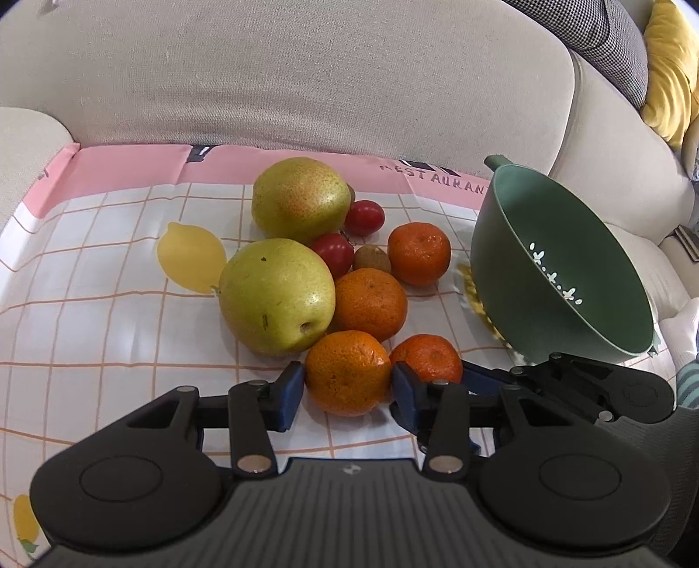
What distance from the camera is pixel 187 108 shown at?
0.291 meters

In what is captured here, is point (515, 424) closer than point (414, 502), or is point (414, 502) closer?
point (414, 502)

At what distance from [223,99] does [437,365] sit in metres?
0.342

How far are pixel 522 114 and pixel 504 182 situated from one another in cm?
24.8

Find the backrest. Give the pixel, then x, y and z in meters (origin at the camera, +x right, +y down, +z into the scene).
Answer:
[305,74], at (-0.051, -0.242, 0.301)

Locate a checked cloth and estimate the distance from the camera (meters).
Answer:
[88,331], 0.154 meters

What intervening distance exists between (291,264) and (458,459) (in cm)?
11.8

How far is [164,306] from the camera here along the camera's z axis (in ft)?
0.578

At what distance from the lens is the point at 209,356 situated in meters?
0.168

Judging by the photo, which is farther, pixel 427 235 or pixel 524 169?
pixel 524 169

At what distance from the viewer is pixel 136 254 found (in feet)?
0.632

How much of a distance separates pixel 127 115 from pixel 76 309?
26.0cm

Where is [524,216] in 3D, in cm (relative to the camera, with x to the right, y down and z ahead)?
(17.5, -7.6, 29.1)

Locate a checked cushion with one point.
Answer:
(589, 39)

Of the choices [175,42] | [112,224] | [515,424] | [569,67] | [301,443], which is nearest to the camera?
[515,424]

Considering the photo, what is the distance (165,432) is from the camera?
0.064 m

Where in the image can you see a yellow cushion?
(668, 74)

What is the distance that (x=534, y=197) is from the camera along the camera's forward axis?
0.276m

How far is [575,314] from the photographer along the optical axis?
0.151m

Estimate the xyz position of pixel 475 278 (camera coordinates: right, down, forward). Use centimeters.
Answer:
(9.2, -1.0, 22.8)

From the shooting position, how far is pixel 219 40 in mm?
252
